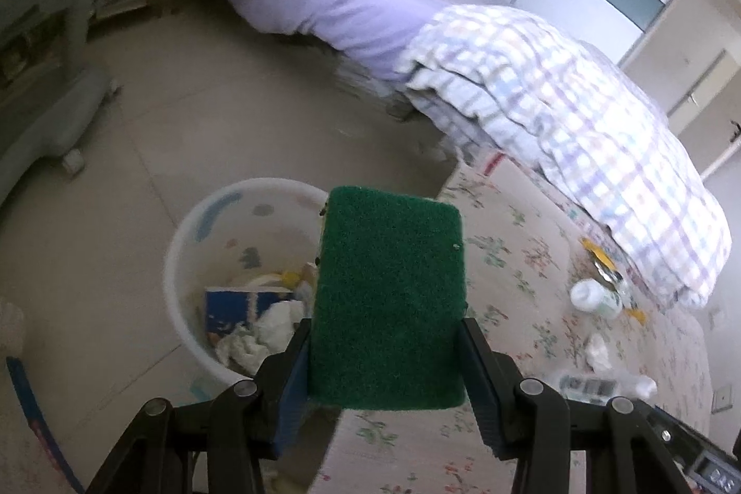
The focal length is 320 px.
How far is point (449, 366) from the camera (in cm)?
11.5
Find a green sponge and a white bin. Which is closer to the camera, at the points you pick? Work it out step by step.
Green sponge: at (389, 310), depth ~ 11.8 cm
White bin: at (259, 225), depth ~ 31.6 cm
Compare the depths: 11.8 < 31.6
Answer: green sponge
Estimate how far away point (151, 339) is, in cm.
40.3
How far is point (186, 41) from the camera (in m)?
0.793
